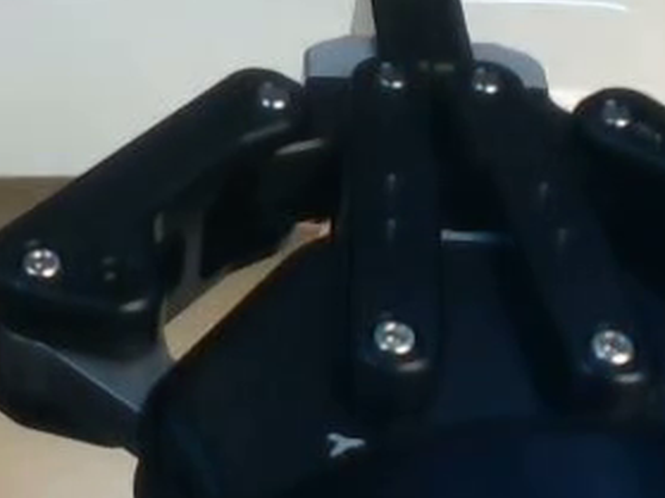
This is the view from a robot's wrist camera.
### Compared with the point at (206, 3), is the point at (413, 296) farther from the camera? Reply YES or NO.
NO

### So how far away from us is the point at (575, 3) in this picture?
The point at (575, 3) has a depth from the camera of 17in.

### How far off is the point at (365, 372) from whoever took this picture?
The estimated depth of the point at (365, 372) from the camera is 5in.

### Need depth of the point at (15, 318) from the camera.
The distance between the lens and the point at (15, 318) is 6in.

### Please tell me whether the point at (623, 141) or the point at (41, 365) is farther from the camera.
Depth comparison of the point at (623, 141) and the point at (41, 365): the farther is the point at (623, 141).

